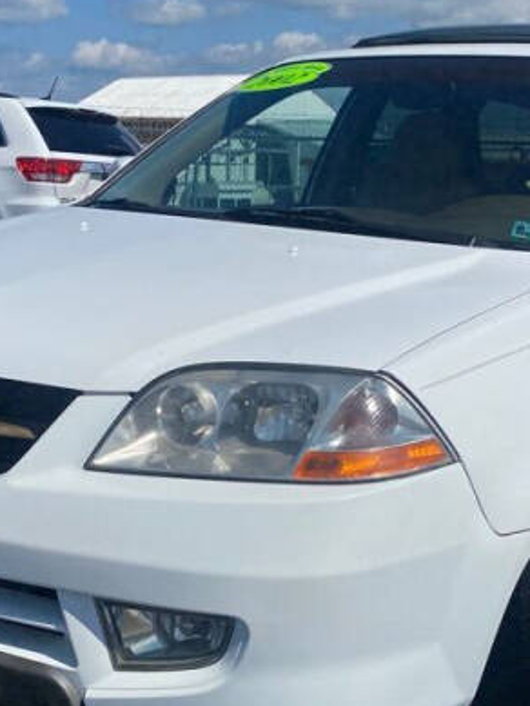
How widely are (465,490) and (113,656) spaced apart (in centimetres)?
66

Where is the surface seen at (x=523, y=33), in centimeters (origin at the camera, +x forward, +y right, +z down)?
(398, 75, -92)

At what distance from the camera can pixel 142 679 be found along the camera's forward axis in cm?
228

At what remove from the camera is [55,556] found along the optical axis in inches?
89.9

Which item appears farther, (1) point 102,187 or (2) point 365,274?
(1) point 102,187

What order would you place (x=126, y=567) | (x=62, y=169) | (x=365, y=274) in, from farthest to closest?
1. (x=62, y=169)
2. (x=365, y=274)
3. (x=126, y=567)

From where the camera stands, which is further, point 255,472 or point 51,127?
point 51,127

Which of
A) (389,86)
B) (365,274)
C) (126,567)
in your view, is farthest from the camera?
(389,86)

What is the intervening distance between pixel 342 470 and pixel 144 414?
1.17 feet

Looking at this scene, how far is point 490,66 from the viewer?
3.77 m

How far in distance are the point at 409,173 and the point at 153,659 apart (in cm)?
175

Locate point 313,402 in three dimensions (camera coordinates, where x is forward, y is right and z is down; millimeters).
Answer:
(2330, 82, 83)

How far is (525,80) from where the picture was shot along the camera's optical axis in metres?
3.66

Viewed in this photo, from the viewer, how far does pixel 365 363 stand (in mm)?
2355

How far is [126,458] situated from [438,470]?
53cm

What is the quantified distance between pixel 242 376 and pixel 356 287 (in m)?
0.48

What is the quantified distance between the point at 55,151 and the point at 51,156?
122mm

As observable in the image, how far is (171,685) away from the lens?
7.43ft

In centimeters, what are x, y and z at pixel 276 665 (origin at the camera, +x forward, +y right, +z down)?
(223, 2, 51)

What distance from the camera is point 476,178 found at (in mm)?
3507

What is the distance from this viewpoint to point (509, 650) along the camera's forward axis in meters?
2.56

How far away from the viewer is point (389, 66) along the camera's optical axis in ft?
13.0

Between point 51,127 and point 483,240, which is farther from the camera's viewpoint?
point 51,127
